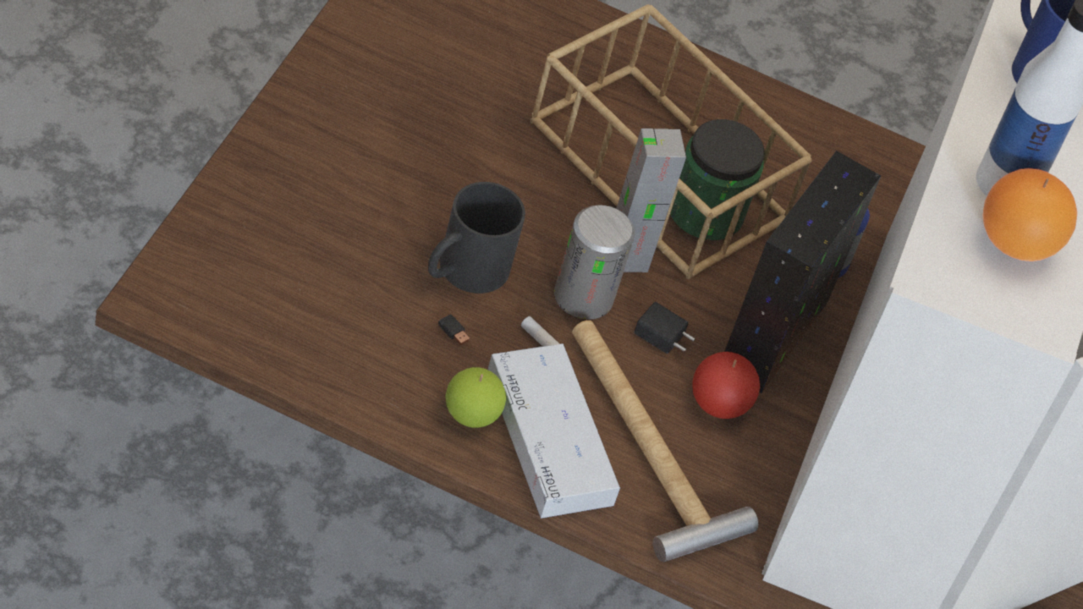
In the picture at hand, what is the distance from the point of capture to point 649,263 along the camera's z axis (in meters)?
2.942

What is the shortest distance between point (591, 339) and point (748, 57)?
1.327m

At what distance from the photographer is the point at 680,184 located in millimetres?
2893

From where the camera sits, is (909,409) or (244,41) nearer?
(909,409)

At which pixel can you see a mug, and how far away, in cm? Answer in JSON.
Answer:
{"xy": [480, 238], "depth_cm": 282.1}

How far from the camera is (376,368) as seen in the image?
2.804m

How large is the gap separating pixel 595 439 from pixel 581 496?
72 mm

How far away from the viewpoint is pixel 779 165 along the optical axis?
10.148 ft

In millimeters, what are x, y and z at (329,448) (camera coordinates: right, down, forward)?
(-277, 188, 3486)

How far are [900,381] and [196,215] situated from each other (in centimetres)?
84.9

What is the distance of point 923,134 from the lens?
4.045 meters

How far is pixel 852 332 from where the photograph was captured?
290.1cm

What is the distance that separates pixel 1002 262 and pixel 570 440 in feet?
1.782

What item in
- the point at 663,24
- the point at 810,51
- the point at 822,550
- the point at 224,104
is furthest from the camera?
the point at 810,51

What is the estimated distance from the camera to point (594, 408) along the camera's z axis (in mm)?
2823

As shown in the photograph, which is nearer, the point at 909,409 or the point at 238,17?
the point at 909,409

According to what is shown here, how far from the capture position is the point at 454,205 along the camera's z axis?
2838 millimetres

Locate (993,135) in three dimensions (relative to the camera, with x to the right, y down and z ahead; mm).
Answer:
(412, -154, 2434)

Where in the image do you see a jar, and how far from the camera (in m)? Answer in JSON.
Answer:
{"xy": [718, 175], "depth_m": 2.916}
